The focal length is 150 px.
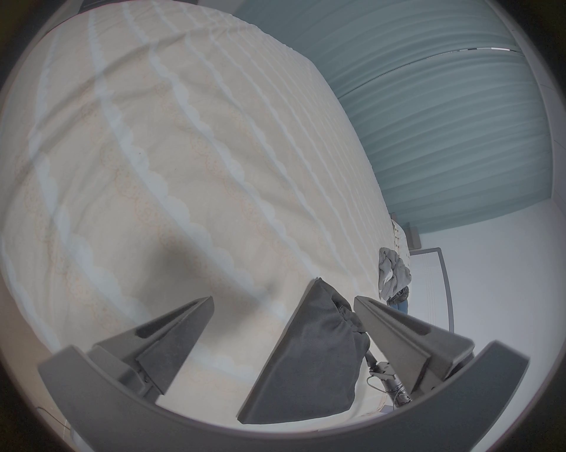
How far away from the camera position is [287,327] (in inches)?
6.50

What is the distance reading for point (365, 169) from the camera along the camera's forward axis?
762 millimetres

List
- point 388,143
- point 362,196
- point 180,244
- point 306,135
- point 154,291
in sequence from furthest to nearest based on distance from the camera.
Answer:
point 388,143
point 362,196
point 306,135
point 180,244
point 154,291

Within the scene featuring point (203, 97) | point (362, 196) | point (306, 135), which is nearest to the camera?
point (203, 97)

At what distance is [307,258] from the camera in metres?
0.217

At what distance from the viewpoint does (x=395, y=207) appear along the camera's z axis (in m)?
1.458

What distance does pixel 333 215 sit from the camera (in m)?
0.309

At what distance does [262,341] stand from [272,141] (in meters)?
0.263

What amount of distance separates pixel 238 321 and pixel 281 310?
0.057 metres

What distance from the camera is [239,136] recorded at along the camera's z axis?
0.171 meters

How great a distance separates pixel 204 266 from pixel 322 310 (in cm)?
16.6

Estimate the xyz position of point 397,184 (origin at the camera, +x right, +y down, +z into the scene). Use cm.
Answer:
(115.3, -43.0, 128.2)

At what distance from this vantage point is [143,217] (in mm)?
91

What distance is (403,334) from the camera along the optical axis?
0.045 metres

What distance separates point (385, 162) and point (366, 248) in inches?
48.89

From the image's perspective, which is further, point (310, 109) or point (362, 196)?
point (362, 196)

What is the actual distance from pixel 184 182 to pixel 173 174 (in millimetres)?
12

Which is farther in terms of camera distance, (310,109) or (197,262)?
(310,109)

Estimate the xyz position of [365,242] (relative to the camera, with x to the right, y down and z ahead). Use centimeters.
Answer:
(26.3, 4.8, 44.9)

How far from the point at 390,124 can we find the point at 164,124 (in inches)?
61.77

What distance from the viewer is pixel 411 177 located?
1158 millimetres

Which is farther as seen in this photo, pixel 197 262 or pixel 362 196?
pixel 362 196

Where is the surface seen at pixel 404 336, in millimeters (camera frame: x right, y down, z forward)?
(51, 46, 44)
